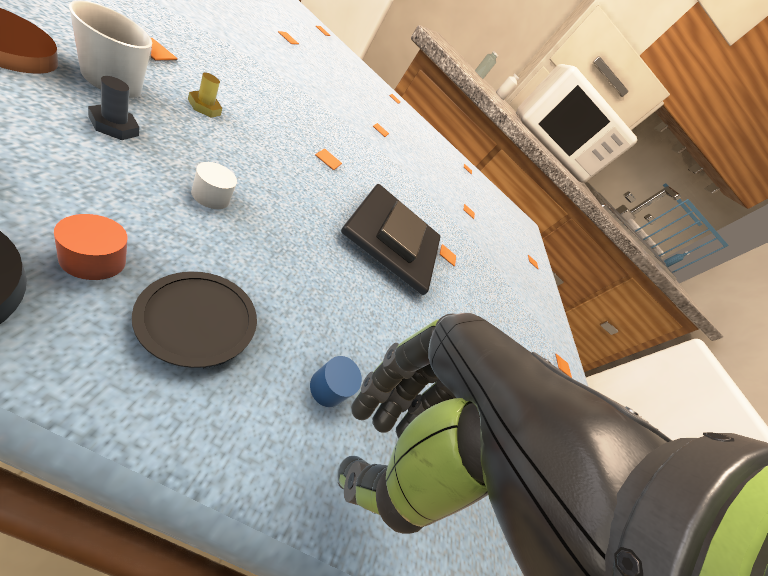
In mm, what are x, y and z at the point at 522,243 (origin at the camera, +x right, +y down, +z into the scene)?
(401, -129, 869)

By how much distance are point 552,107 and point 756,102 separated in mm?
1272

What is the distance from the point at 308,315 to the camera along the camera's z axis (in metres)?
0.291

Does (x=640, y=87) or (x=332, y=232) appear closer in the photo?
(x=332, y=232)

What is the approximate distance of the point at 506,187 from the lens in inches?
64.11

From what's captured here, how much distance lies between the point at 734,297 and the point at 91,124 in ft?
10.312

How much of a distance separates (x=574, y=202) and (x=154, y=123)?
174.6 cm

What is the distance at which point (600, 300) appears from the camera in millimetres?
1894

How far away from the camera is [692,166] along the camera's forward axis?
7.386ft

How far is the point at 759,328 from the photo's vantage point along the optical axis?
5.938 feet

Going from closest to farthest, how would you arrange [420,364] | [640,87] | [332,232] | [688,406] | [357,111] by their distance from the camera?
1. [420,364]
2. [332,232]
3. [357,111]
4. [688,406]
5. [640,87]

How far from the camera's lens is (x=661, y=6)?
63.63 inches

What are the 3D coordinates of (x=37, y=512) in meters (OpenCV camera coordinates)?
(-0.217, 0.141, 0.188)

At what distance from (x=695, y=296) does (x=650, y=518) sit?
3.121m

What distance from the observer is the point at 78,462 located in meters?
0.162

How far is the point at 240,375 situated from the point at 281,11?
930mm

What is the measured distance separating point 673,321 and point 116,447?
2576 millimetres

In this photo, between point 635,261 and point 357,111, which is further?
point 635,261

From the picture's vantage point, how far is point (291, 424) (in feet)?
0.746

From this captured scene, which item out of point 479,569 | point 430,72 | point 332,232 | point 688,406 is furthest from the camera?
point 430,72

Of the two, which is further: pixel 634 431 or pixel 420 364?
pixel 420 364

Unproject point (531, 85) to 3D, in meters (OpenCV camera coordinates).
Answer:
(0.953, -1.308, 1.939)

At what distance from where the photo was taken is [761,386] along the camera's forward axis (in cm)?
165.5
